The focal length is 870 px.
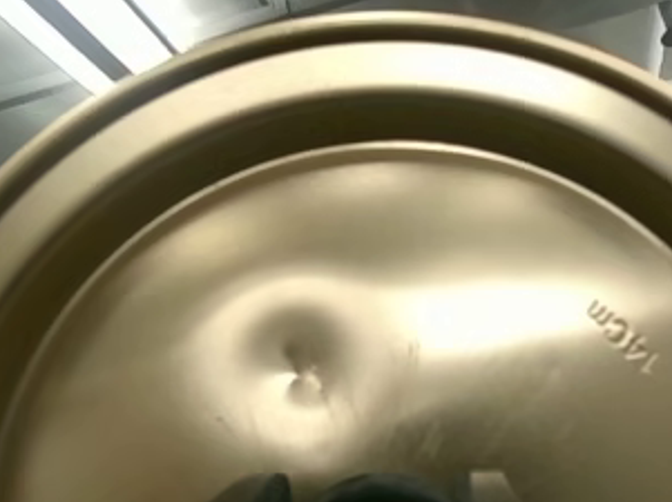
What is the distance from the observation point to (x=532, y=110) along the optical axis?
14.9 centimetres

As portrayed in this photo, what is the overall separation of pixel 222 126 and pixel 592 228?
0.221 feet

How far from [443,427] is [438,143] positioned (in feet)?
0.167

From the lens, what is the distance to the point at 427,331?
15.1cm

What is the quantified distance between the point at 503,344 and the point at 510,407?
0.011 meters

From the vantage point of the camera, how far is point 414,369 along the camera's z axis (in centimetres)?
15.0

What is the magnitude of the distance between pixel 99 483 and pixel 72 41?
2102 mm

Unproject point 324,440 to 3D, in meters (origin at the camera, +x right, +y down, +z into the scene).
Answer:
(-0.002, 0.033, 0.150)

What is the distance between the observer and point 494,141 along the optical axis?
0.155m

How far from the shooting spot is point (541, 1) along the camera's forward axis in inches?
97.34

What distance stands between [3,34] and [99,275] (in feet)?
7.843

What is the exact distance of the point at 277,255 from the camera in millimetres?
157

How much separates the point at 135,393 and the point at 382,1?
238.4 centimetres

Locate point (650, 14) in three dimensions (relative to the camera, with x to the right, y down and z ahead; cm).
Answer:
(101.9, -77.2, 273.4)

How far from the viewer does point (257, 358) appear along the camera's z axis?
0.508 feet

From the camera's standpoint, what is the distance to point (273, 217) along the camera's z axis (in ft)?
0.522

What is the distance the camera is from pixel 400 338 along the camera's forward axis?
15.2 centimetres

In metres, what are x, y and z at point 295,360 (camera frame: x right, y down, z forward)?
(-0.007, 0.019, 0.154)
